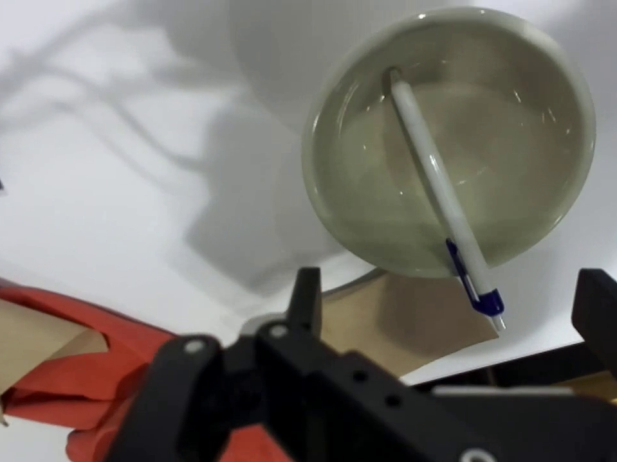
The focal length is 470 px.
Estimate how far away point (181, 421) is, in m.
0.085
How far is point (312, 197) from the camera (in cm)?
22.9
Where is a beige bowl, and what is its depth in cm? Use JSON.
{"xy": [500, 87], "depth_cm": 24.2}
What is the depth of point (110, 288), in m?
0.353
